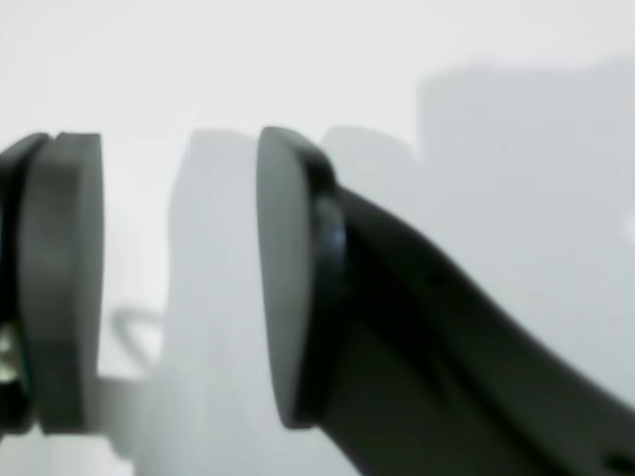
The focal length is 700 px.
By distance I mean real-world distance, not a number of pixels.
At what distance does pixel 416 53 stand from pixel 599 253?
61mm

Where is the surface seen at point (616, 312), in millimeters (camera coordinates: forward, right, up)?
(169, 62, -16)

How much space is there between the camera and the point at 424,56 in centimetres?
17.6

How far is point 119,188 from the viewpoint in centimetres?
17.7

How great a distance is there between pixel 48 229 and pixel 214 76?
10.6cm

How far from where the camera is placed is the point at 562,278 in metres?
0.17

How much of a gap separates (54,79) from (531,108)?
12.2 cm

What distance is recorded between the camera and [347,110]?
17.5cm

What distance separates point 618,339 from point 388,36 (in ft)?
0.28

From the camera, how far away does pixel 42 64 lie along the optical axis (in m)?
0.18

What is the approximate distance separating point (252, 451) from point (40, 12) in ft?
0.43

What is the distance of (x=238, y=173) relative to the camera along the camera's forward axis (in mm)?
177

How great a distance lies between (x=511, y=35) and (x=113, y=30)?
101mm

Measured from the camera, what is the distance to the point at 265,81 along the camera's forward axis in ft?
0.58

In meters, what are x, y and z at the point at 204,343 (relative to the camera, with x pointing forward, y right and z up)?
(0.173, -0.028, -0.026)

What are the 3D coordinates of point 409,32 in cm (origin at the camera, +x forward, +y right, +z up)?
(17.7, 2.1, 5.0)

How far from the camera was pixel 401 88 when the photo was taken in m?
0.17

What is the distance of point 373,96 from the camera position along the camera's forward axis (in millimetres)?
175
